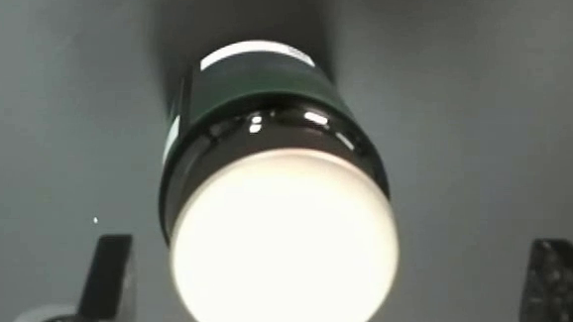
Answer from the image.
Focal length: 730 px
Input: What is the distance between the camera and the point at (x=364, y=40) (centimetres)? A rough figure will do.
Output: 27cm
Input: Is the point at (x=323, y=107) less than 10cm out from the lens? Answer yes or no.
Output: no
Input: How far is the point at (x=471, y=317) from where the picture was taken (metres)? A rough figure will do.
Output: 0.32m
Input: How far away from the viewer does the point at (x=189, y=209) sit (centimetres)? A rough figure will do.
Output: 17cm
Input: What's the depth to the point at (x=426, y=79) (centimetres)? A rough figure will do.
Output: 28cm
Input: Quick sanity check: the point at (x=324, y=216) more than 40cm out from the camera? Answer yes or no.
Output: no
